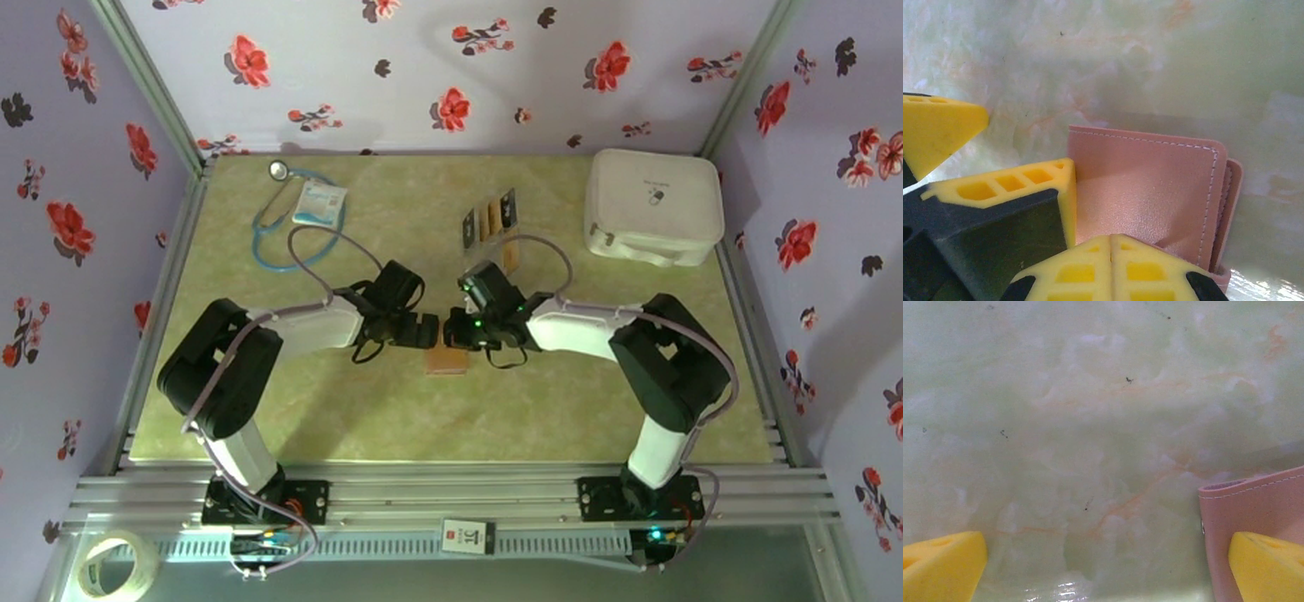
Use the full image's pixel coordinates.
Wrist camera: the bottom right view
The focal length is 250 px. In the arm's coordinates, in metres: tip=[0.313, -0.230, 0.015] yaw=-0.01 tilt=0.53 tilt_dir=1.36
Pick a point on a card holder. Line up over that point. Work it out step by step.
Card holder: at (1254, 508)
Spot straight below the gripper: (1105, 525)
Gap right in the image ≈ 0.056 m
Gap up in the image ≈ 0.009 m
Image right, in the arm's axes = (cos(yaw), sin(yaw)) = (cos(-0.01), sin(-0.01)) = (1.000, -0.010)
Image up, in the arm's axes = (-sin(yaw), cos(yaw)) = (0.010, 1.000)
Move = gap right × image right + gap up × image up = 0.056 × (1.000, -0.010) + 0.009 × (0.010, 1.000) = (0.056, 0.008) m
New position = tip + move = (0.313, -0.230) + (0.056, 0.008) = (0.369, -0.222) m
Length of the move = √(0.056² + 0.008²) = 0.057 m
Already lined up (within 0.02 m)? 0.057 ≥ 0.02, so no
